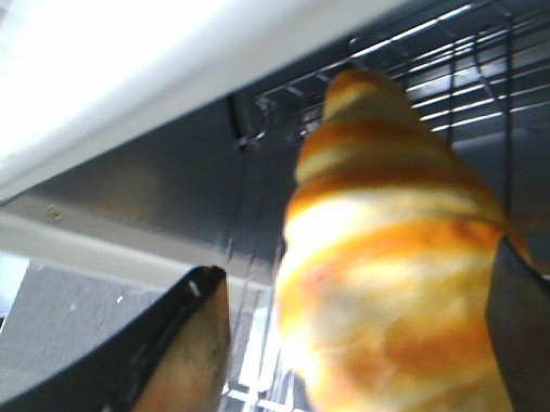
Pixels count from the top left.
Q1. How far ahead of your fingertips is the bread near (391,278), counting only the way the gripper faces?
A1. 0.4 inches forward.

